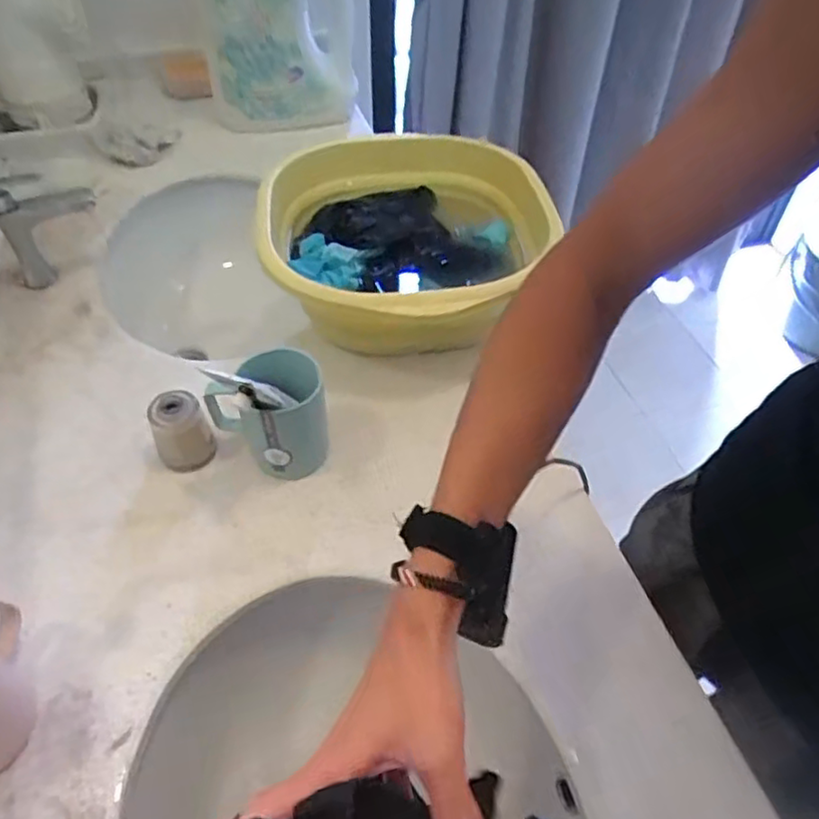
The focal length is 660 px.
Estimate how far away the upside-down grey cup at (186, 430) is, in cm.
62.7
